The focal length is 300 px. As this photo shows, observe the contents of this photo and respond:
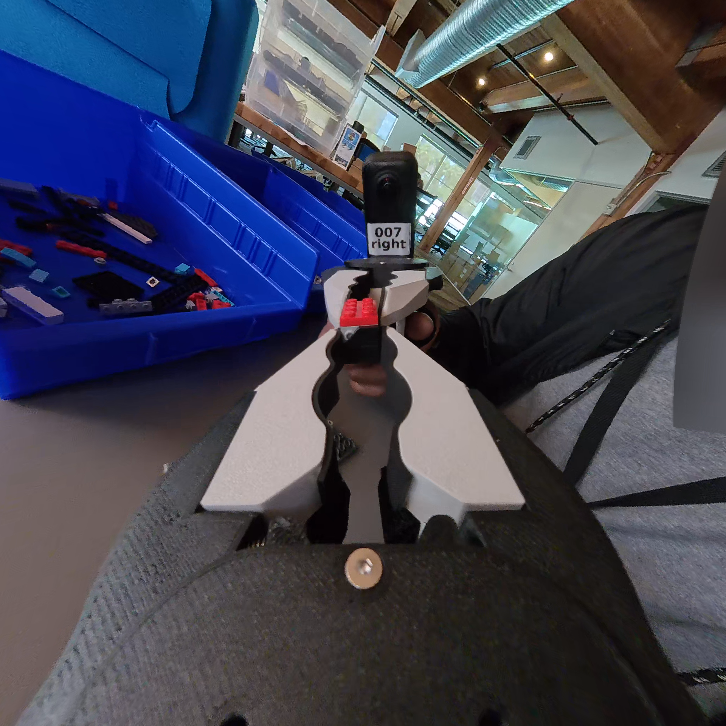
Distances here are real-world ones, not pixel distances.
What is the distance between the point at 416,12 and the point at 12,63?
22.666 feet

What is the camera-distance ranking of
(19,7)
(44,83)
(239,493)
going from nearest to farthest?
1. (239,493)
2. (44,83)
3. (19,7)

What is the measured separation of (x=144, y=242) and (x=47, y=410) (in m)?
0.227

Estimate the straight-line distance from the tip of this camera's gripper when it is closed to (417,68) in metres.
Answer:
6.147

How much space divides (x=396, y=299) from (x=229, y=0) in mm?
469

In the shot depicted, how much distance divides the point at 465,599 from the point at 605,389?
302 mm

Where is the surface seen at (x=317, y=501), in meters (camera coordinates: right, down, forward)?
(-0.011, 0.033, 0.073)

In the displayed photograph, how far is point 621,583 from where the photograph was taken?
0.052 m

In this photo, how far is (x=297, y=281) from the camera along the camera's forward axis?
0.287 metres

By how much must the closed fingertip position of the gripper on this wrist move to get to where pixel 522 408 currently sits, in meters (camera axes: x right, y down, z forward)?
(0.188, 0.070, 0.208)

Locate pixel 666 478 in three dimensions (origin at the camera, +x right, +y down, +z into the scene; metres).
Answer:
(0.228, 0.087, 0.228)

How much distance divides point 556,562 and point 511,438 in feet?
0.096

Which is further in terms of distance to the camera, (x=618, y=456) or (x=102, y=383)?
(x=618, y=456)

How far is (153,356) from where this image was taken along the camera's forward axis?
0.186 meters

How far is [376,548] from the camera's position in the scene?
52 mm

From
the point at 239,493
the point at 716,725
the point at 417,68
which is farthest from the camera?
the point at 417,68

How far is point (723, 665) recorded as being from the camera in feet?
0.613

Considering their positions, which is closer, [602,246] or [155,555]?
[155,555]

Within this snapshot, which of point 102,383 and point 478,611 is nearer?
point 478,611

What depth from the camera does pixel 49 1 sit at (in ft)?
1.047

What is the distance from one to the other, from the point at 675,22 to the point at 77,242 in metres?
4.778

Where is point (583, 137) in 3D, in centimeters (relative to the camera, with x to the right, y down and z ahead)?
(304.8, -311.0, 420.7)

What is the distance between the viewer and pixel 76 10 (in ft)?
1.069

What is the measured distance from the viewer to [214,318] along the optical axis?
0.211 metres

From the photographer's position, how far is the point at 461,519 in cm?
6.3

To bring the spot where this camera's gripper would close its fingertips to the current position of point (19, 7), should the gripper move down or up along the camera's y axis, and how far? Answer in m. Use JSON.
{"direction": "up", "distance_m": 0.353}

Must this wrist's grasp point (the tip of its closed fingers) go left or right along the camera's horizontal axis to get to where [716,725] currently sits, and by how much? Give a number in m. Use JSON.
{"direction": "right", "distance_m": 0.212}
